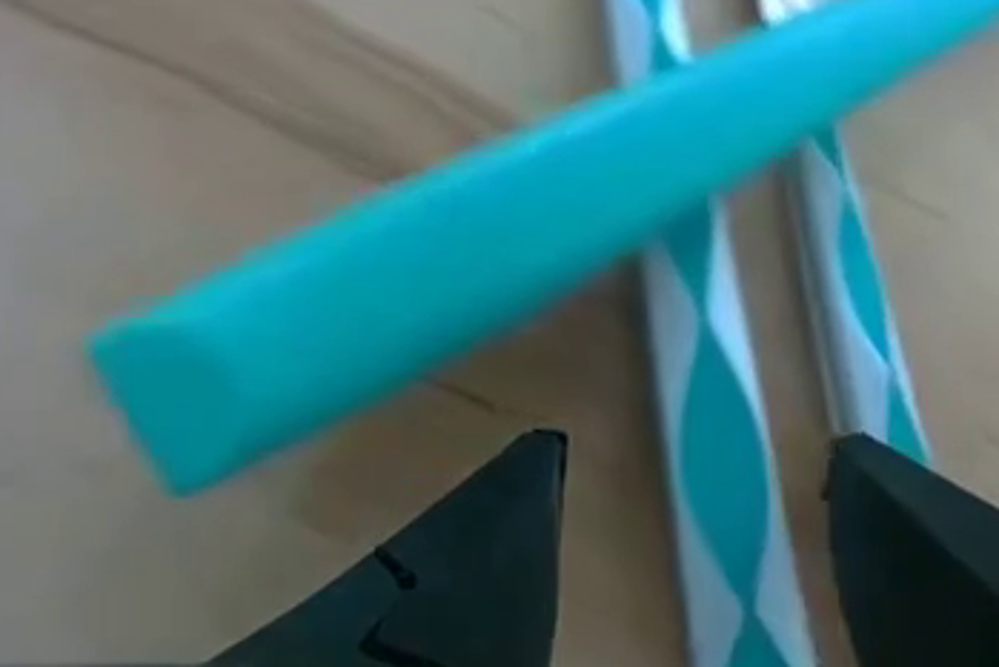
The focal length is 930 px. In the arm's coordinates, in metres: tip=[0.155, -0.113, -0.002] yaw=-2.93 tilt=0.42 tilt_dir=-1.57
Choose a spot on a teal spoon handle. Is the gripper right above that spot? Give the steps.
Teal spoon handle: pixel (356, 302)
Spot straight below the gripper: (704, 479)
Offset right in the picture ~ -0.038 m
Offset up in the picture ~ 0.019 m
Picture right, in the arm's axes = (cos(yaw), sin(yaw)) = (cos(-2.93), sin(-2.93)) = (-0.978, -0.210)
Picture up, in the arm's axes = (-sin(yaw), cos(yaw)) = (0.210, -0.978)
Move = offset right * picture right + offset up * picture up = -0.038 * (-0.978, -0.210) + 0.019 * (0.210, -0.978) = (0.041, -0.011) m
Goal = tip + move = (0.155, -0.113) + (0.041, -0.011) = (0.196, -0.124) m
Distance to move = sqrt(0.041**2 + (-0.011)**2) = 0.042 m
Lined up (within 0.02 m)? 0.042 >= 0.02, so no
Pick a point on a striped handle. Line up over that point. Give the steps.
Striped handle: pixel (742, 602)
Spot straight below the gripper: (704, 479)
Offset right in the picture ~ 0.005 m
Offset up in the picture ~ -0.015 m
Picture right, in the arm's axes = (cos(yaw), sin(yaw)) = (cos(-2.93), sin(-2.93)) = (-0.978, -0.210)
Picture up, in the arm's axes = (-sin(yaw), cos(yaw)) = (0.210, -0.978)
Move = offset right * picture right + offset up * picture up = 0.005 * (-0.978, -0.210) + (-0.015) * (0.210, -0.978) = (-0.008, 0.014) m
Goal = tip + move = (0.155, -0.113) + (-0.008, 0.014) = (0.147, -0.099) m
Distance to move = sqrt((-0.008)**2 + 0.014**2) = 0.016 m
Lined up before the move (within 0.02 m)? 0.016 < 0.02, so yes
